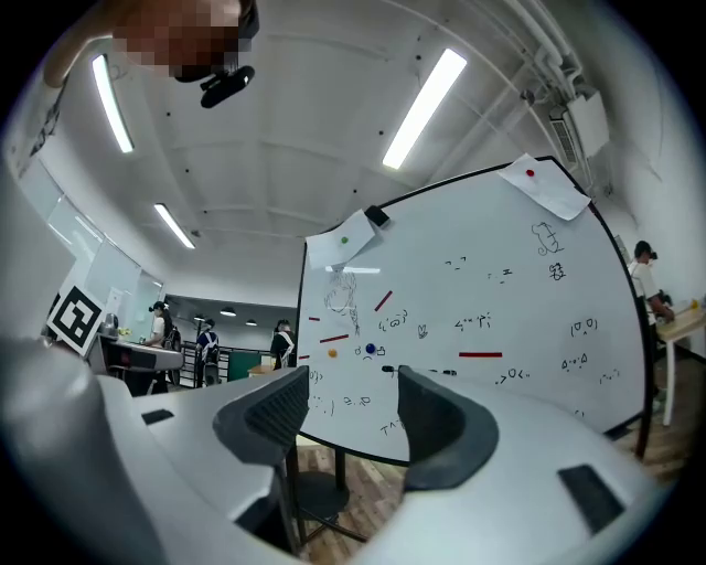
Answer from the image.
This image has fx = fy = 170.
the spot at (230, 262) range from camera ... 3636 mm
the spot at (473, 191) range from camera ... 456 mm
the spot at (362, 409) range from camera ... 425 mm
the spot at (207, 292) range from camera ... 3407 mm
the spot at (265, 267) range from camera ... 3980 mm
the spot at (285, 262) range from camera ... 4166 mm
